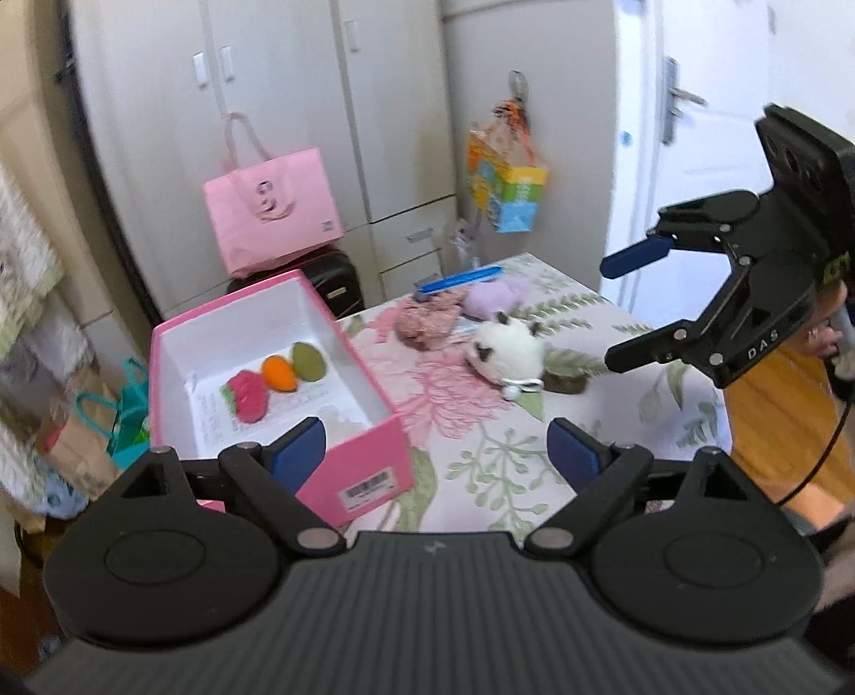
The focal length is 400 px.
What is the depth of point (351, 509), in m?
0.32
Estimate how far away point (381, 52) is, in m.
0.94
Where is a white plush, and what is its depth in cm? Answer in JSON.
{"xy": [506, 348], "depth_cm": 41.2}
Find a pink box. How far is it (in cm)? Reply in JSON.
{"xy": [200, 348], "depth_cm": 45.1}
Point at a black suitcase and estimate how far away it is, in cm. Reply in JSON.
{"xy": [327, 266], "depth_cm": 98.9}
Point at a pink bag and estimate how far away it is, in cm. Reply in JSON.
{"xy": [271, 210], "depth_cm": 90.4}
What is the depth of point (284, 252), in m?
0.93
